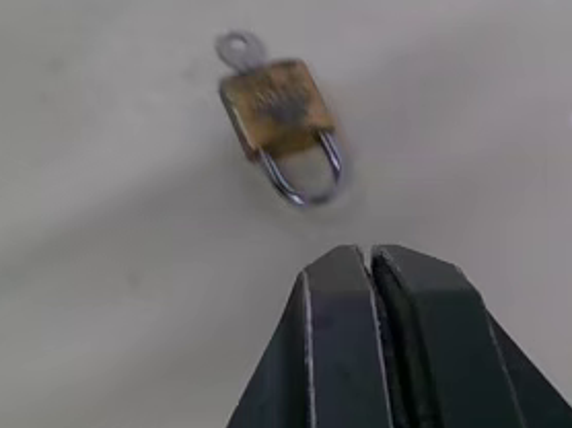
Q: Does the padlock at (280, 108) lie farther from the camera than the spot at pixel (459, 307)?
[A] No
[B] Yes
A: B
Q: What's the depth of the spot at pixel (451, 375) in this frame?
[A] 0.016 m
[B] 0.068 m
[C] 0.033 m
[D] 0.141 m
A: B
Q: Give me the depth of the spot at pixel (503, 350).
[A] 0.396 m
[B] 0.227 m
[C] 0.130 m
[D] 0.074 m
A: D
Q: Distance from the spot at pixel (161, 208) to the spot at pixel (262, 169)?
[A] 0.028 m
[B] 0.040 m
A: A
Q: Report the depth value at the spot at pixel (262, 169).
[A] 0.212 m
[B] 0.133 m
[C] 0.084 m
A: A
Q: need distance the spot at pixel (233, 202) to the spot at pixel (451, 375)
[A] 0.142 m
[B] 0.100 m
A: A
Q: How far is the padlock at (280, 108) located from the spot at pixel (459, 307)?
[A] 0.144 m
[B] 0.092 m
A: A
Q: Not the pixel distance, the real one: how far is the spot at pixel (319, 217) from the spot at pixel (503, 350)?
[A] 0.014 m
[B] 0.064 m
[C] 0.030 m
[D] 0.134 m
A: D
